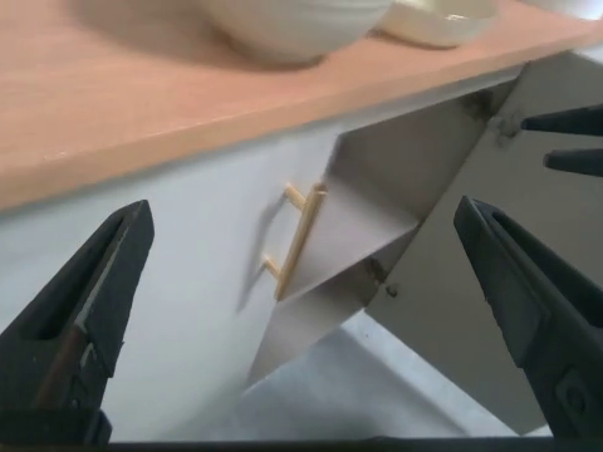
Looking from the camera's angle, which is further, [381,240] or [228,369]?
[381,240]

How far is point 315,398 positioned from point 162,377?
1.891 ft

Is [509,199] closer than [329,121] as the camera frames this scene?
No

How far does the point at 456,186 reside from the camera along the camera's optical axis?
0.692m

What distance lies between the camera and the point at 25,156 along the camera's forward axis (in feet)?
0.450

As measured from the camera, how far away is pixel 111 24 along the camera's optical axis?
0.210 metres

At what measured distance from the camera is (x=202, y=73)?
0.209 metres

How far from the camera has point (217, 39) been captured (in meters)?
0.239

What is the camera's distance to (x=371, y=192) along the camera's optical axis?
0.803m

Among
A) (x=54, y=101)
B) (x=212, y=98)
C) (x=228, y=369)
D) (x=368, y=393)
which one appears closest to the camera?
(x=54, y=101)

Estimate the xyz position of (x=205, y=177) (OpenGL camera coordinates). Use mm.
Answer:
(-55, 27, -229)

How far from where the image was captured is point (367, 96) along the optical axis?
0.875ft

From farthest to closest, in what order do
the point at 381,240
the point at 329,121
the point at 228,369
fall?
the point at 381,240 → the point at 228,369 → the point at 329,121

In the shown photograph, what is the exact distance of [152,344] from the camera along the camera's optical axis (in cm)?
33.9

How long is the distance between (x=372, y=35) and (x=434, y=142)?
416 millimetres

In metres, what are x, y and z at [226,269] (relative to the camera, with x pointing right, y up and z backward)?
(-0.062, -0.036, -0.332)

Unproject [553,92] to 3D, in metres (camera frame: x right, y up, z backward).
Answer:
(0.328, 0.175, -0.551)

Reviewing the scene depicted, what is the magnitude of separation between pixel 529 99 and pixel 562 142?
73 millimetres

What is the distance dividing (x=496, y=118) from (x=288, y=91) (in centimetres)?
48.5

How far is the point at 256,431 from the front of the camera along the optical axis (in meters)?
0.820

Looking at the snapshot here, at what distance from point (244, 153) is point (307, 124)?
51mm

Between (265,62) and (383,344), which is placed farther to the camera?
(383,344)

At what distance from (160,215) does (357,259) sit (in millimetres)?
490
